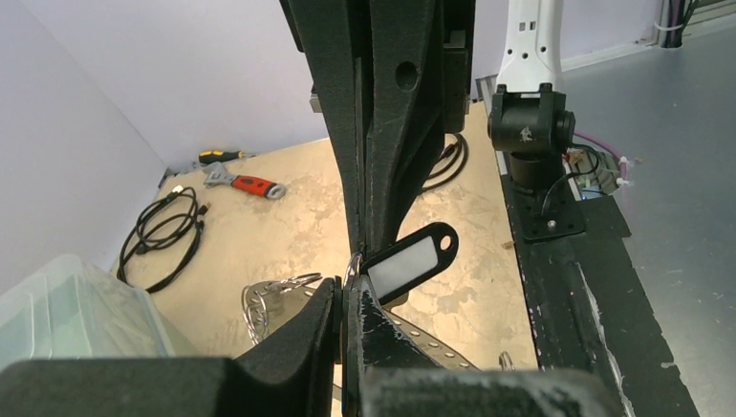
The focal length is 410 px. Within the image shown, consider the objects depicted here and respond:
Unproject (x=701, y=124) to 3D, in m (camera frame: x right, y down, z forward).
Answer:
(0.430, -0.108, 0.523)

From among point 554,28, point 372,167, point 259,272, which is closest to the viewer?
point 372,167

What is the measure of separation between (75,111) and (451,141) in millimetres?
710

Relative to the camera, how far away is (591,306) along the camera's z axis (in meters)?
0.414

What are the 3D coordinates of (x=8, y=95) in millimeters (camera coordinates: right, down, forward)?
(-594, -187, 675)

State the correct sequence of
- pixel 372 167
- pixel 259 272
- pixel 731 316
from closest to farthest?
pixel 372 167, pixel 731 316, pixel 259 272

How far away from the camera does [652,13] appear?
65.2cm

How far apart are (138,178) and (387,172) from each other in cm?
91.0

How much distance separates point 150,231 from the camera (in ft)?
2.579

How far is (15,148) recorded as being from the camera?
670 mm

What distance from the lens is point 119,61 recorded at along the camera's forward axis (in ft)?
2.633

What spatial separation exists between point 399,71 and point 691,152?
53.2 cm

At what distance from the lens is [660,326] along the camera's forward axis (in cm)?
37.8

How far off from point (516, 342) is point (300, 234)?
0.358 m

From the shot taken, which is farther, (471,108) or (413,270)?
(471,108)

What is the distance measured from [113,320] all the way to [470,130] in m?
0.562

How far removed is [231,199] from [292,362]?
2.463 feet

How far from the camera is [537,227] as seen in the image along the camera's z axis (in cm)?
49.7

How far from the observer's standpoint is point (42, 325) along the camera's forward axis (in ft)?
1.146

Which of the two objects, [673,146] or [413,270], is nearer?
[413,270]

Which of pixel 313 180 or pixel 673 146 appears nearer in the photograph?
pixel 673 146

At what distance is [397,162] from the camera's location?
148 mm

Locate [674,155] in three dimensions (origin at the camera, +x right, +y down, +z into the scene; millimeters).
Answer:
(381, -66, 504)
